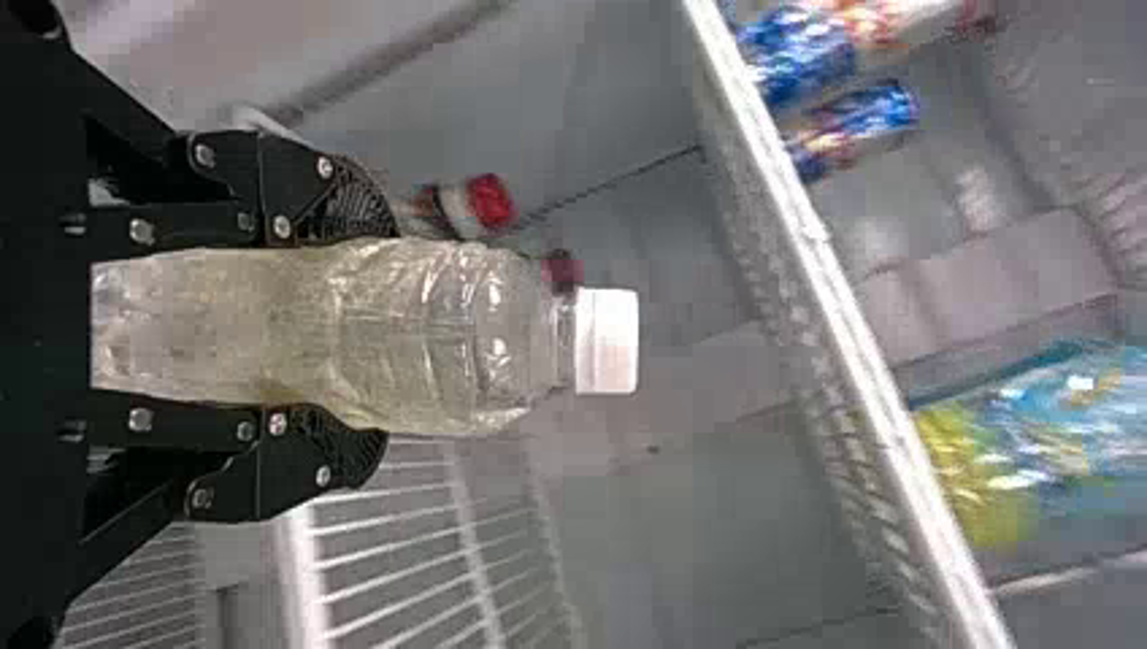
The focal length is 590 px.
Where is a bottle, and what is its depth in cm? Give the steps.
Position in the image: (412, 331)
Endpoints: (365, 239), (365, 425)
Size in the image = 425 − 239 = 186 px
True size ≈ 4.8 cm
Distance = focal length × true size ÷ size in the image = 590 × 4.8 ÷ 186 = 15.2 cm
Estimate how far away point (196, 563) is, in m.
0.728
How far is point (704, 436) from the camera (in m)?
0.587
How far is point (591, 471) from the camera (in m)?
0.601
